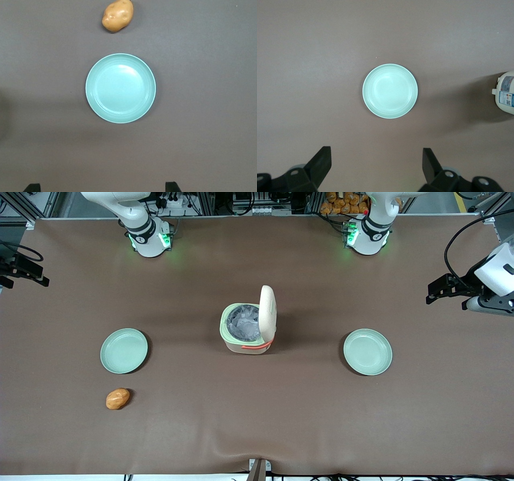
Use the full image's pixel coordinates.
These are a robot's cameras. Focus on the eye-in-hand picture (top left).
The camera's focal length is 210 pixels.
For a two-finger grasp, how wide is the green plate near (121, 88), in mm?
Something like 200 millimeters.
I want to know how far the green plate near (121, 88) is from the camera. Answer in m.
Close to 0.606 meters.
